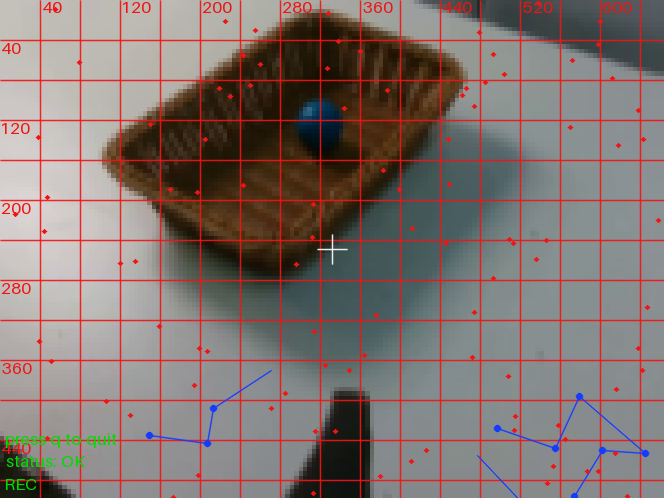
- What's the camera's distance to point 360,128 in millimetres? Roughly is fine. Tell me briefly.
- Roughly 611 mm from the viewpoint.
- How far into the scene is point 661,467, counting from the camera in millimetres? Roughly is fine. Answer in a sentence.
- It's 400 mm away.
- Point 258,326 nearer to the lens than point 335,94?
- Yep
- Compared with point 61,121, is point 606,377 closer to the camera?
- Yep
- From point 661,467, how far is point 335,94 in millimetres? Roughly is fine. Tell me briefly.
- approx 440 mm
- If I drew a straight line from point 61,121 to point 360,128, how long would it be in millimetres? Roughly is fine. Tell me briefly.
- About 298 mm, straight-line.
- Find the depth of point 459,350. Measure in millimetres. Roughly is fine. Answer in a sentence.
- The depth is 458 mm.
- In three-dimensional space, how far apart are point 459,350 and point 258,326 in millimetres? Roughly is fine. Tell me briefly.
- About 148 mm apart.
